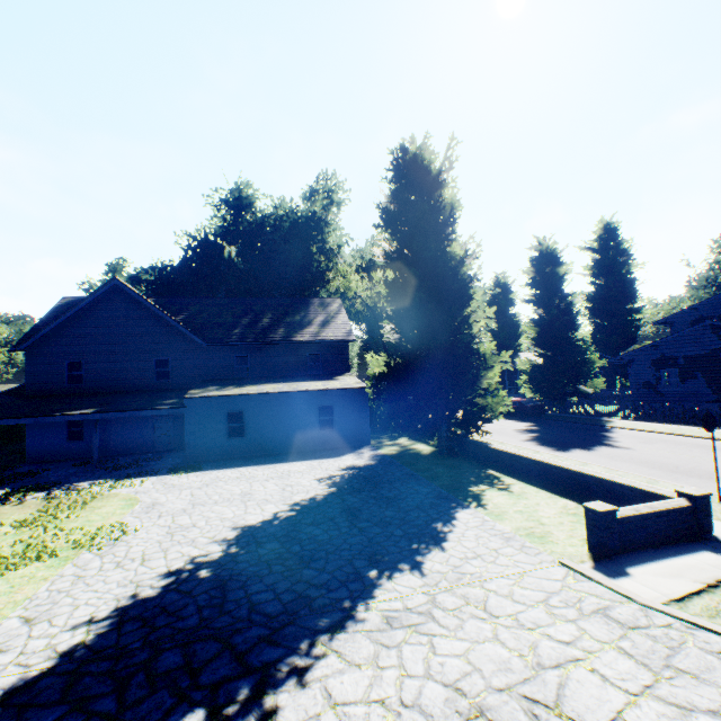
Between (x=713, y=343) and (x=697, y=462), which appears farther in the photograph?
(x=713, y=343)

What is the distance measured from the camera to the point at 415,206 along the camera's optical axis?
17109mm

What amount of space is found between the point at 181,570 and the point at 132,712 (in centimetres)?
357

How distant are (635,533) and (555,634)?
3.69 metres

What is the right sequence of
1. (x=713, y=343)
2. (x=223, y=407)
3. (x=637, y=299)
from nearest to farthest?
1. (x=223, y=407)
2. (x=713, y=343)
3. (x=637, y=299)

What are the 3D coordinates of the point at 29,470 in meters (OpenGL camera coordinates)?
(-17.41, -5.78, -18.98)

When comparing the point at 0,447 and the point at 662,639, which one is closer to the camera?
the point at 662,639

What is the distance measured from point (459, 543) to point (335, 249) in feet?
113

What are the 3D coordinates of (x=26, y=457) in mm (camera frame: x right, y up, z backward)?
(-20153, -5879, -21750)

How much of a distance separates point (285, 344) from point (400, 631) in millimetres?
21888

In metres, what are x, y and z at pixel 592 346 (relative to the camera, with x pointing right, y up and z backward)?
(35.22, 2.14, -54.84)

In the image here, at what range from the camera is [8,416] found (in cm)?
1758

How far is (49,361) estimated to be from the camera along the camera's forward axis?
2236 cm

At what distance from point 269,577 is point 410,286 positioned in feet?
43.9

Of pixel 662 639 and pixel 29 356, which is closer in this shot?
pixel 662 639

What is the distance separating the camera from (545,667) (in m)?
4.51

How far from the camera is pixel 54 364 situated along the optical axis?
22422mm

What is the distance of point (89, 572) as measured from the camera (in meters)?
7.69

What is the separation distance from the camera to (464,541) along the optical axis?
8.22 m

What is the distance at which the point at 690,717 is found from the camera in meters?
3.79

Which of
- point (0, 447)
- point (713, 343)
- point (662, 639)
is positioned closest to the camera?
point (662, 639)

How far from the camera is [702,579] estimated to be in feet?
20.0

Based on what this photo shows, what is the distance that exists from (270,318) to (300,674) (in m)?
25.1
